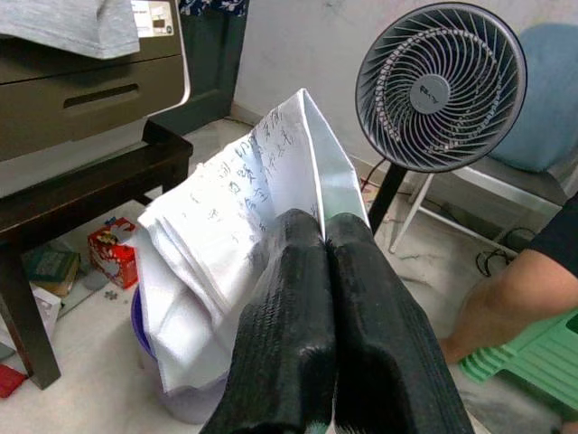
How far from the camera would you say the spot at pixel (x=31, y=317) is? (in inches) Roughly is fine. -> About 24 in from the camera.
Which lies at the greater depth: the spot at pixel (x=403, y=35) or the spot at pixel (x=172, y=138)? -> I think the spot at pixel (x=172, y=138).
Depth-wise, how much farther is the spot at pixel (x=542, y=344) than the spot at pixel (x=59, y=79)? (in inches) Roughly is fine. -> Something like 17 in.
Taking 60 in as the threshold, is the spot at pixel (x=394, y=102) beyond it from the camera? -> no
the depth at the spot at pixel (x=134, y=307)? (in inches) Roughly is fine. -> The spot at pixel (x=134, y=307) sits about 24 in away.
Please give distance of the spot at pixel (x=31, y=317) from the spot at pixel (x=172, y=138). (in inches) Roughly is fine. -> Straight line: 17 in.
Please determine how far apart the spot at pixel (x=403, y=35) and the spot at pixel (x=59, y=79) are. (in inches) Roughly is fine. -> Roughly 20 in in a straight line.
